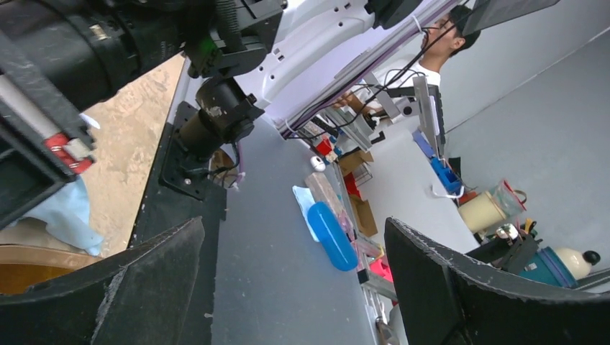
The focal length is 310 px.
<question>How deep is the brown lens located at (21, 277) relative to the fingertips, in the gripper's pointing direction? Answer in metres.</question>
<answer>Roughly 0.025 metres</answer>
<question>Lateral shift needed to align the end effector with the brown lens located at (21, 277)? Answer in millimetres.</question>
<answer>Left by 229 millimetres</answer>
